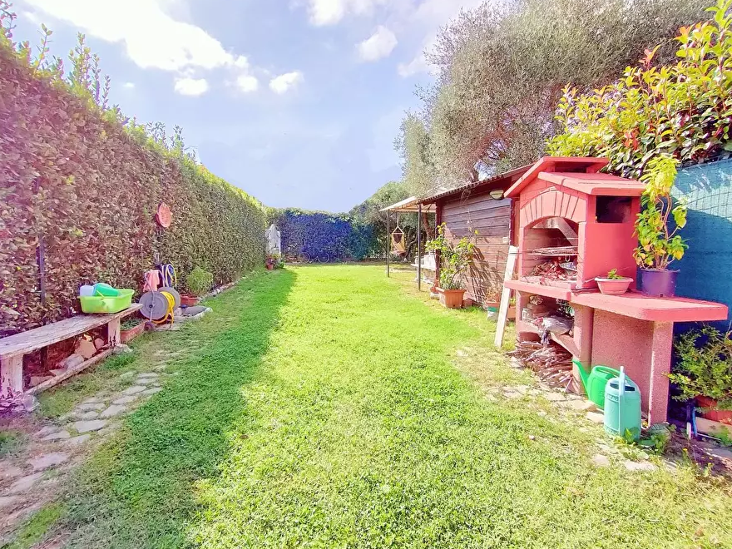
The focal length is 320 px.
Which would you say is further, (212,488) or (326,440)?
(326,440)

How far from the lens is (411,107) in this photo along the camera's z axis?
38.9ft

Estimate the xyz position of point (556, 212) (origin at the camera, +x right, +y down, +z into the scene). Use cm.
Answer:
(184, -60, 311)

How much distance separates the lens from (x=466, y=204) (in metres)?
7.16

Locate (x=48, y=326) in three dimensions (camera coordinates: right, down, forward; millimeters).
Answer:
(-2882, 472, 2955)

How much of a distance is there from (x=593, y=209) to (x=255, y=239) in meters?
11.7

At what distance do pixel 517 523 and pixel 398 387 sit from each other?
1450mm

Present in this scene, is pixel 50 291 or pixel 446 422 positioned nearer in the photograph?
pixel 446 422

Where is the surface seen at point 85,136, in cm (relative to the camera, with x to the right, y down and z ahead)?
(-305, -150, 352)

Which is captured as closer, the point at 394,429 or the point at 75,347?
the point at 394,429

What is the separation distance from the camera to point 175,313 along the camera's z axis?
5297 millimetres

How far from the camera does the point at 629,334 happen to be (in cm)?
247

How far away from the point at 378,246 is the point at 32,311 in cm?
1689

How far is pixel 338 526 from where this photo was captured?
4.87ft

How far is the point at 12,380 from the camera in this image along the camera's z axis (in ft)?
7.80

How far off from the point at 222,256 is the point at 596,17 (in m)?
9.95

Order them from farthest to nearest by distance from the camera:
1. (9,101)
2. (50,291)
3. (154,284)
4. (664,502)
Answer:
1. (154,284)
2. (50,291)
3. (9,101)
4. (664,502)

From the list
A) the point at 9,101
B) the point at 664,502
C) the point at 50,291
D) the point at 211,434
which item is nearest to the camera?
the point at 664,502

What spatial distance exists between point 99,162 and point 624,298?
17.6ft

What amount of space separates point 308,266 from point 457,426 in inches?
557

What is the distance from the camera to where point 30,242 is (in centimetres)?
282

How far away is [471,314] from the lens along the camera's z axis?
19.4 ft

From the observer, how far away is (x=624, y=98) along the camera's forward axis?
310 cm
